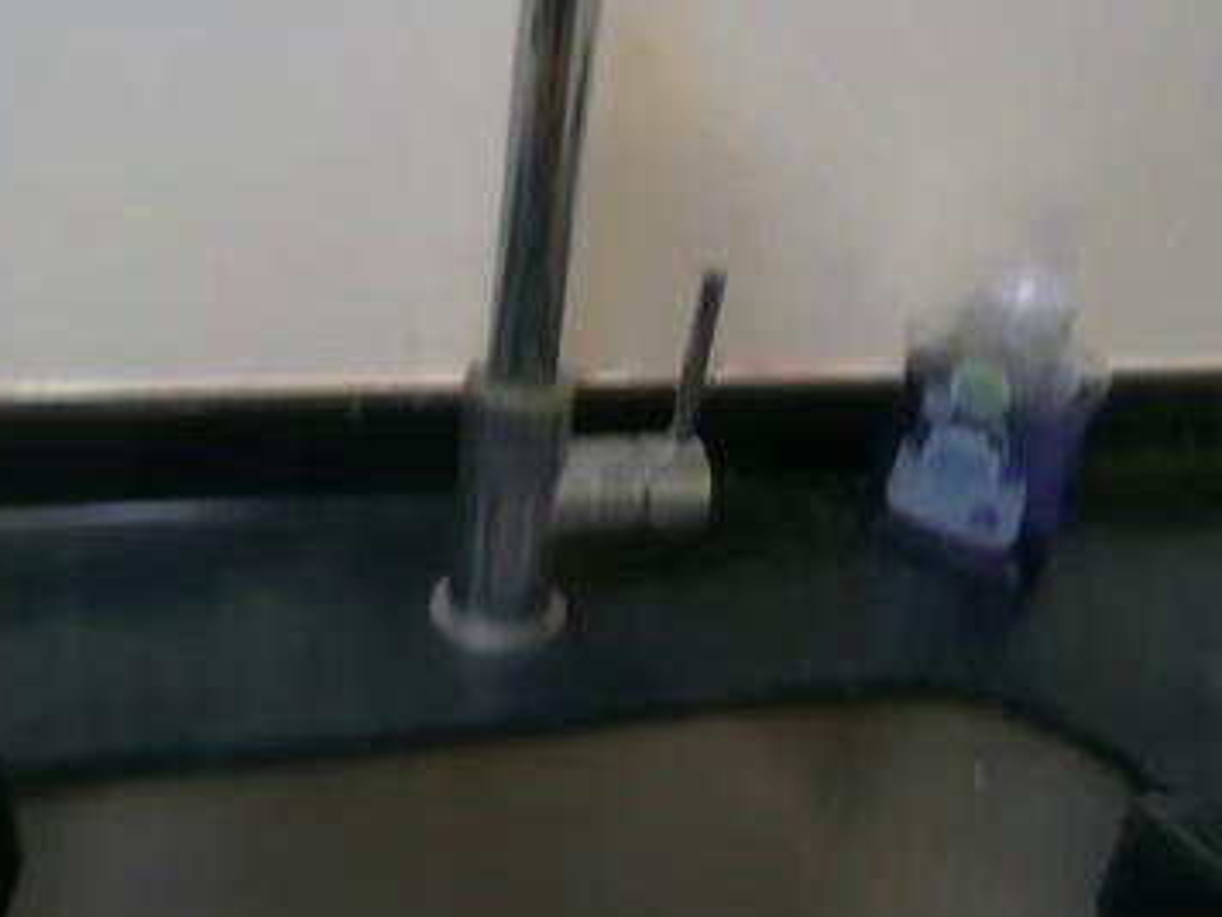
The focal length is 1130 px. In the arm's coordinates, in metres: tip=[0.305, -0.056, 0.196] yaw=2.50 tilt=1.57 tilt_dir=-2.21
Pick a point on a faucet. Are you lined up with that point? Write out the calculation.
Faucet: at (547, 218)
Spot straight below the gripper: below the picture
Offset right in the picture ≈ -0.009 m
Offset up in the picture ≈ 0.257 m
Picture right, in the arm's axes = (cos(yaw), sin(yaw)) = (cos(2.50), sin(2.50)) = (-0.801, 0.598)
Picture up, in the arm's axes = (-sin(yaw), cos(yaw)) = (-0.598, -0.801)
Move = offset right · picture right + offset up · picture up = -0.009 · (-0.801, 0.598) + 0.257 · (-0.598, -0.801) = (-0.146, -0.211) m
Goal = tip + move = (0.305, -0.056) + (-0.146, -0.211) = (0.159, -0.267) m
Distance to move = √((-0.146)² + (-0.211)²) = 0.257 m
Lined up (within 0.02 m)? 0.257 ≥ 0.02, so no
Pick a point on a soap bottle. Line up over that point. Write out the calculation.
Soap bottle: at (986, 427)
Spot straight below the gripper: below the picture
Offset right in the picture ≈ 0.172 m
Offset up in the picture ≈ 0.332 m
Picture right, in the arm's axes = (cos(yaw), sin(yaw)) = (cos(2.50), sin(2.50)) = (-0.801, 0.598)
Picture up, in the arm's axes = (-sin(yaw), cos(yaw)) = (-0.598, -0.801)
Move = offset right · picture right + offset up · picture up = 0.172 · (-0.801, 0.598) + 0.332 · (-0.598, -0.801) = (-0.336, -0.163) m
Goal = tip + move = (0.305, -0.056) + (-0.336, -0.163) = (-0.031, -0.219) m
Distance to move = √((-0.336)² + (-0.163)²) = 0.373 m
Lined up before the move (within 0.02 m)? 0.373 ≥ 0.02, so no
